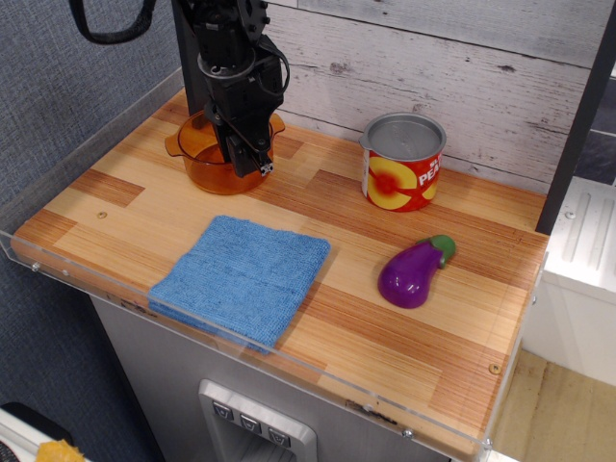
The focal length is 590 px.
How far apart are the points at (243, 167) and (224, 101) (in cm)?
6.0
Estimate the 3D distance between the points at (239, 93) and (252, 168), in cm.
7.8
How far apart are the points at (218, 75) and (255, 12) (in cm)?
4.7
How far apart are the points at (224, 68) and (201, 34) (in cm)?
2.7
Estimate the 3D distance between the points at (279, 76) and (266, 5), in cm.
5.0
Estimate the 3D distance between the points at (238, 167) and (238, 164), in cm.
0.7
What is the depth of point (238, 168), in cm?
46.4
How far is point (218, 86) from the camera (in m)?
0.41
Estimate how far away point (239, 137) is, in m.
0.44
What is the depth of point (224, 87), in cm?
40.7
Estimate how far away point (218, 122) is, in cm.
47.0
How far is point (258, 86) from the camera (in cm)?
42.2
